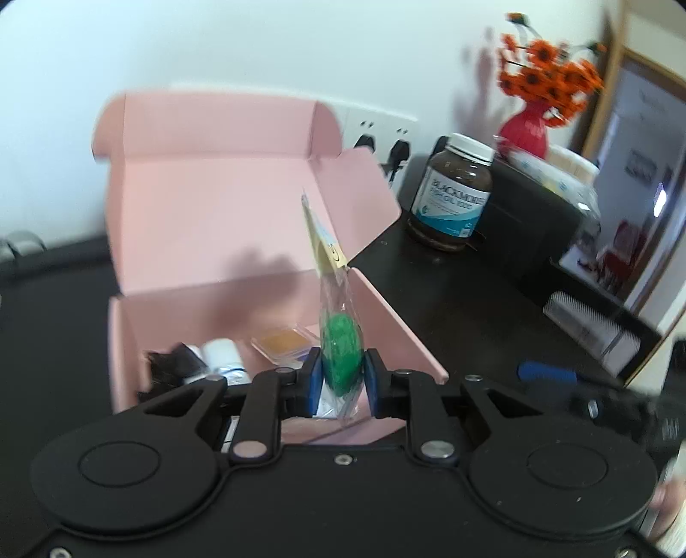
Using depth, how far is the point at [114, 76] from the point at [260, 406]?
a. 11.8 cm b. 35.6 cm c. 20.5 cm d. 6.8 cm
b
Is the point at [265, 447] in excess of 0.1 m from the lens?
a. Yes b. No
b
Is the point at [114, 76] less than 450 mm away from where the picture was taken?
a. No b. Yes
b
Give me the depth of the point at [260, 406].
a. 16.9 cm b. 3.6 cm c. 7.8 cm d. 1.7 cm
c
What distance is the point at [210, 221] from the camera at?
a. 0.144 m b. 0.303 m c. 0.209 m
c
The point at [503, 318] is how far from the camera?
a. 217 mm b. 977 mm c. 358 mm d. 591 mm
c
